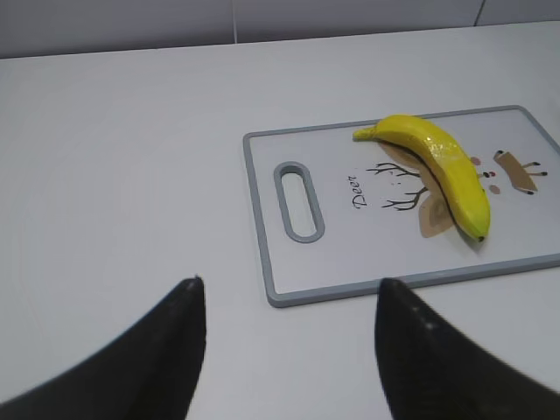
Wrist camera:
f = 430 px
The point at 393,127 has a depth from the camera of 0.48 meters.
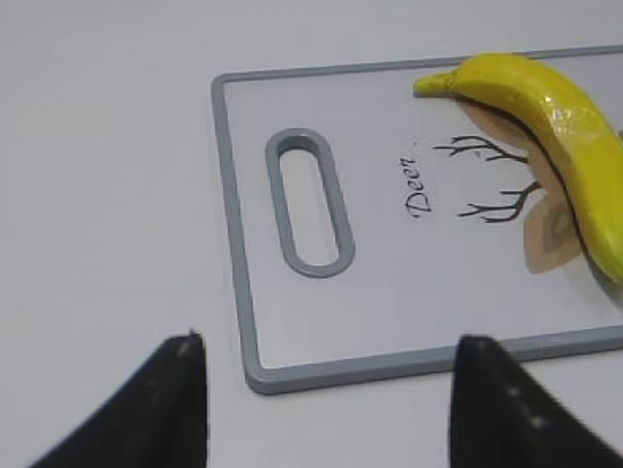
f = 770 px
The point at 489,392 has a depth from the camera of 0.10 meters.
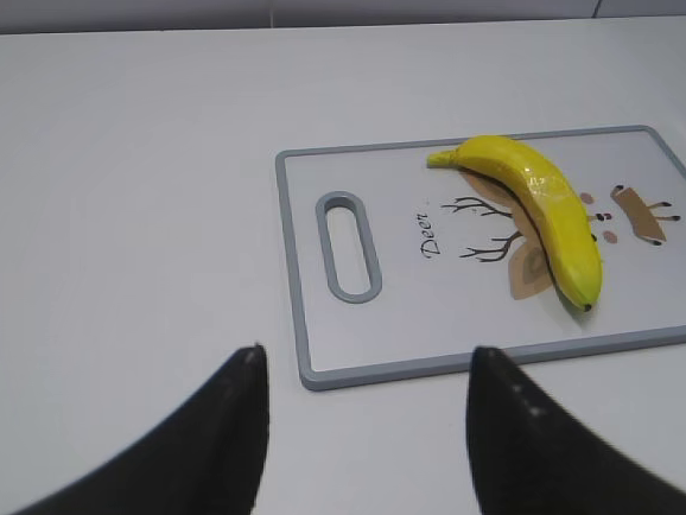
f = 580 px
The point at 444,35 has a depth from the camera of 0.65 meters.
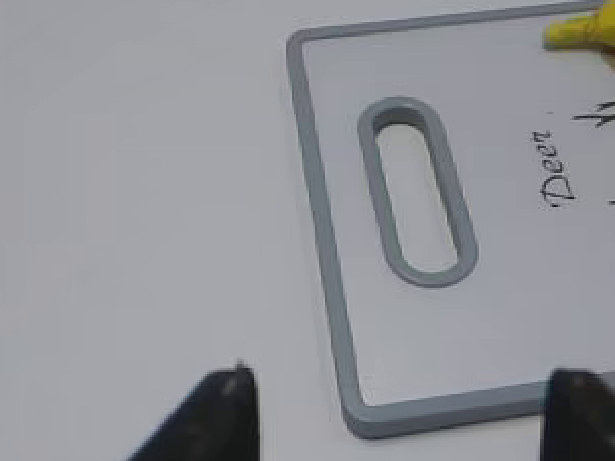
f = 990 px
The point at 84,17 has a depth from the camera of 0.53 meters.
